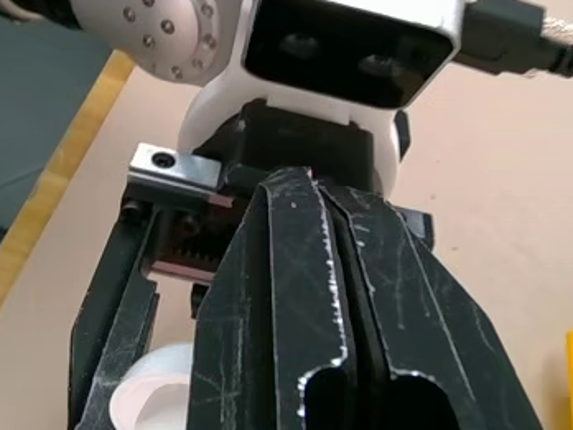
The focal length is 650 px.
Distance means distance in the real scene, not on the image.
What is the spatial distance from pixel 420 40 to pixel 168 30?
140 mm

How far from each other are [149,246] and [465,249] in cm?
29.9

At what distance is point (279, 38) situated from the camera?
0.133m

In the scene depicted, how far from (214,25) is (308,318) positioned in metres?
0.190

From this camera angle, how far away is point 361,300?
0.221 ft

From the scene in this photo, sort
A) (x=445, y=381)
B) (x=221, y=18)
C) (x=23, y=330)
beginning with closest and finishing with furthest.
1. (x=445, y=381)
2. (x=221, y=18)
3. (x=23, y=330)

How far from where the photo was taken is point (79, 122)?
35.8 centimetres

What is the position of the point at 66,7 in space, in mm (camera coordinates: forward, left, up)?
(259, 91, 86)

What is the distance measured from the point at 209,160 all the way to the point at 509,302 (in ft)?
0.981

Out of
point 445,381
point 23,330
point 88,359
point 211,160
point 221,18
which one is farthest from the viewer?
point 23,330

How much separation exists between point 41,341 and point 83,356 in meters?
0.180

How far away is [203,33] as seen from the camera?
236 millimetres

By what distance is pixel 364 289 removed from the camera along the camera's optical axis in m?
0.069

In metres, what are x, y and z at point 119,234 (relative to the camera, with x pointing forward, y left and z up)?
(0.153, 0.039, -0.004)

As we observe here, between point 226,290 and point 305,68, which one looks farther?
point 305,68

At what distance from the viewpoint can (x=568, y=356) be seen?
37.6 cm

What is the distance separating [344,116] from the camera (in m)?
0.156

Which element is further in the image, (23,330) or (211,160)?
(23,330)

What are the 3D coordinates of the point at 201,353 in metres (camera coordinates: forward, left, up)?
(0.064, 0.008, -0.013)

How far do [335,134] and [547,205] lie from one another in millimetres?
369

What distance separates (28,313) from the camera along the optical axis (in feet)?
0.955

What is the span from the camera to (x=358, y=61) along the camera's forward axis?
0.135 metres

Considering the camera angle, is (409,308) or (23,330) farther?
(23,330)
